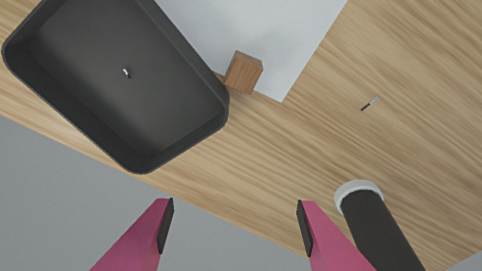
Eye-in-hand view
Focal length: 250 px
> How far away is the bin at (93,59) from the hand's fingertips?
[a] 754 mm
[b] 532 mm
[c] 375 mm
[c] 375 mm
> Relative to the gripper, how far over to the left or right is the bolt at (370,103)?
[a] left 221 mm
[b] right 221 mm
[b] right 221 mm
> Based on this wrist cam shot, is the cube at (243,72) left of where the TCP is now?
[a] No
[b] Yes
[a] No
> Is the fingertip distance to pixel (50,5) shorter than 200 mm?
[a] Yes
[b] No
[b] No
> how far do I still have to push forward to be even with the bolt at (370,103)
[a] 291 mm
[b] 461 mm
[a] 291 mm
> How far must the end effector move forward until its tips are level with the cube at (243,72)?
[a] 474 mm
[b] 134 mm
[c] 253 mm
[c] 253 mm
